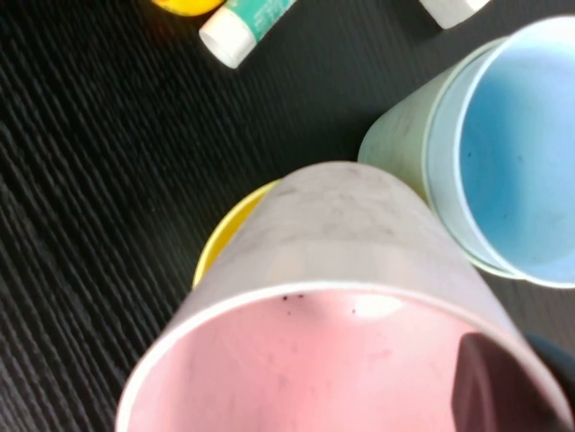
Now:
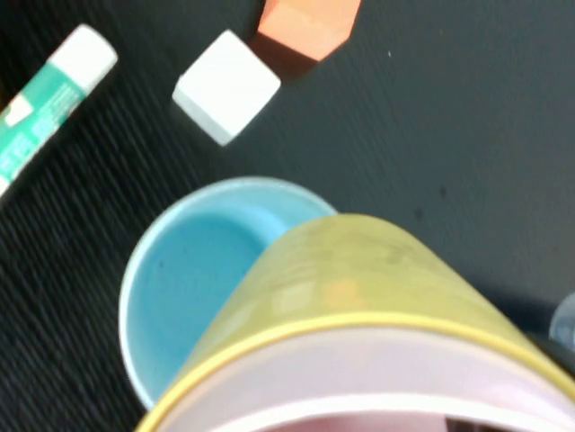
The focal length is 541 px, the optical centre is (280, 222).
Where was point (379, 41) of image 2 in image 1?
out of view
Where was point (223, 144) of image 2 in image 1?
[449, 27]
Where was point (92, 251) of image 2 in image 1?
[316, 125]
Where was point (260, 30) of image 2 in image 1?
out of view
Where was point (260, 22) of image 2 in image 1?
out of view
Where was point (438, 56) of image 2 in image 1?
out of view
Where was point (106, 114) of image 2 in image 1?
out of view
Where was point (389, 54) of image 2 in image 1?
out of view
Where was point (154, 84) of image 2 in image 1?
out of view
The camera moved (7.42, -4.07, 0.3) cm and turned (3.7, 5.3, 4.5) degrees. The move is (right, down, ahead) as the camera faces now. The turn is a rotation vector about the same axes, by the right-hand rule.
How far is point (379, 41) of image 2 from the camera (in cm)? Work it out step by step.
Same point in image 1: out of view, so can't triangulate
Estimated depth ~ 29.2 cm
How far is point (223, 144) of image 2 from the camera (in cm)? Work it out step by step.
Same point in image 1: (449, 27)
Lens distortion: small
Without the rotation = (449, 27) rotated by (-3.7, -5.3, -4.5) degrees = (379, 59)
Shift in x = 379 - 223 = 156 px
Pixels from centre = 379 - 280 = 99 px
Depth = (focal length * move right - pixels from centre * move ahead) / shift = (541 * 7.42 - 99 * 0.3) / 156 = (4014.22 - 29.7) / 156 = 3984.52 / 156 = 25.5 cm
